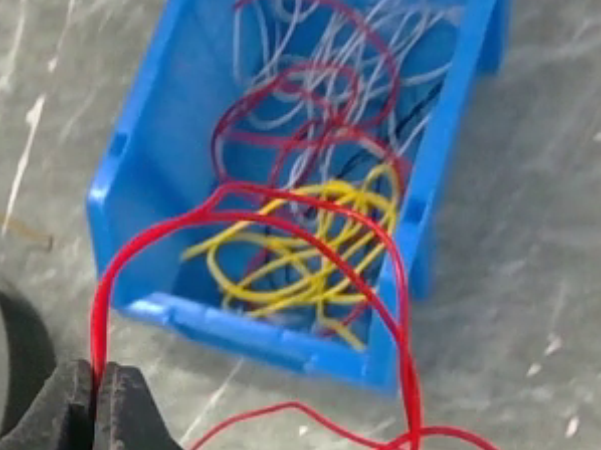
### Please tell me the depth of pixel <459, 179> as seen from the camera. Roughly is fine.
Estimated at 0.50 m.

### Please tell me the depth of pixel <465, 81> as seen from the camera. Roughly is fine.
Estimated at 0.39 m.

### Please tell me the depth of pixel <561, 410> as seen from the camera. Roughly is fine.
Estimated at 0.45 m.

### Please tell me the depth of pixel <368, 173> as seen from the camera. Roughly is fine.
Estimated at 0.47 m.

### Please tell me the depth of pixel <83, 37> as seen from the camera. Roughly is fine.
Estimated at 0.58 m.

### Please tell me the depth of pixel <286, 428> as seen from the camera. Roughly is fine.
Estimated at 0.46 m.

